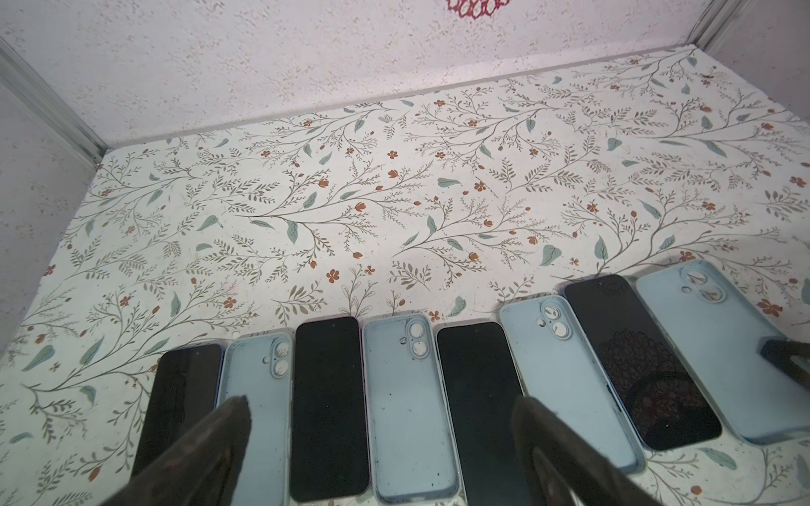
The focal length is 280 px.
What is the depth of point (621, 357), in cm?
27.4
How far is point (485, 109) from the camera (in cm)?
48.7
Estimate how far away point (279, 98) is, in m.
0.537
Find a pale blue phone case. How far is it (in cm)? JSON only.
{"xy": [414, 468], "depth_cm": 24.7}
